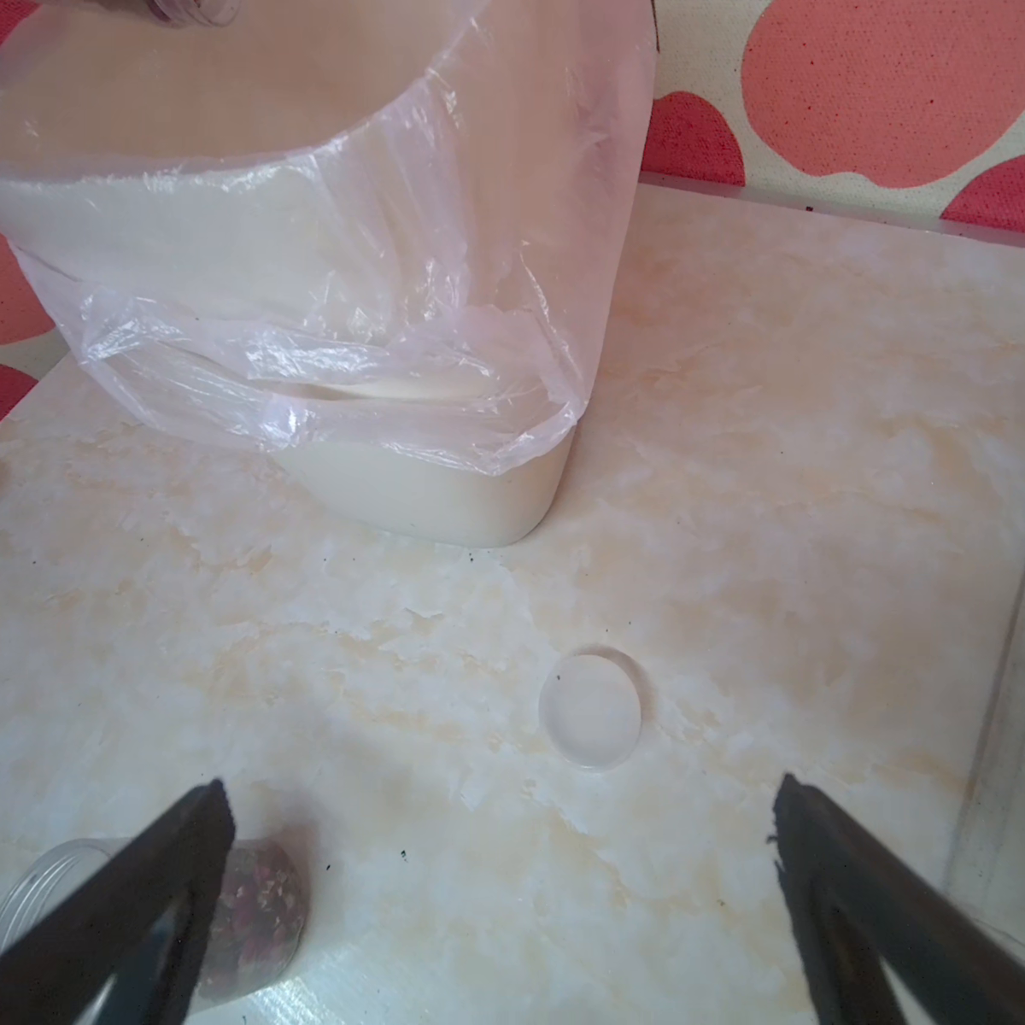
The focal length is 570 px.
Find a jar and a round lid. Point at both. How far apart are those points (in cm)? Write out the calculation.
Jar: pixel (257, 927), depth ~ 27.1 cm
Round lid: pixel (588, 699), depth ~ 32.3 cm
Gap across the image ~ 18.5 cm
Depth gap = 32.3 - 27.1 = 5.2 cm
Total distance = sqrt(gap across the image**2 + depth gap**2) = sqrt(18.5**2 + 5.2**2) = 19.2 cm
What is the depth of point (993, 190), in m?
0.425
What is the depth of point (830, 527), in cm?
33.7
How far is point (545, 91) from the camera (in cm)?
18.9
